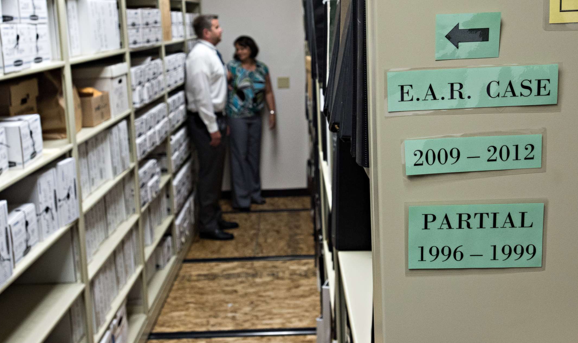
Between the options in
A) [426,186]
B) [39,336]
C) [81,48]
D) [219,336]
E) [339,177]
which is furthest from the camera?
[219,336]

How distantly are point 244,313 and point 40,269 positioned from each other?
1497mm

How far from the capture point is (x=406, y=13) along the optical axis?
2.48ft

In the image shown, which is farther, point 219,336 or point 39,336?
point 219,336

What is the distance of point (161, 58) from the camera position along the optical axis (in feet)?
13.5

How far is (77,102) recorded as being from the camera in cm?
256

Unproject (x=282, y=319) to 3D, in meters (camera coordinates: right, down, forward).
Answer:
(-0.04, 0.87, 3.58)

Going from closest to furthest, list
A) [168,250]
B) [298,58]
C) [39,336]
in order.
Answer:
1. [39,336]
2. [168,250]
3. [298,58]

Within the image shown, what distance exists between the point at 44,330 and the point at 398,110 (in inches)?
70.6

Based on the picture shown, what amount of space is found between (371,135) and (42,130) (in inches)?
77.9

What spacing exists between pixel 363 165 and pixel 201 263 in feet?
12.3

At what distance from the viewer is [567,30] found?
762mm

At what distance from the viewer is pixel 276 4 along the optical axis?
5.88 m

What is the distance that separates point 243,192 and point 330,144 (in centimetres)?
398

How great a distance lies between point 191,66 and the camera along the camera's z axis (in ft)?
15.4

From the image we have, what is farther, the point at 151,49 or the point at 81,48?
the point at 151,49

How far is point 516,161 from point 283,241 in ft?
13.7

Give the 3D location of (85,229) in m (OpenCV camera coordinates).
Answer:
(-0.89, 0.26, 2.67)

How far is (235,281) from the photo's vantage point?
4.16 metres

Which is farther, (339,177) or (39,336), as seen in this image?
(39,336)

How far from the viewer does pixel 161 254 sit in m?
4.05

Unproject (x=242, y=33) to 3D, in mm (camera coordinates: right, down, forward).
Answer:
(-448, -1343, 5919)

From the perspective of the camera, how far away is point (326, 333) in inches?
91.0
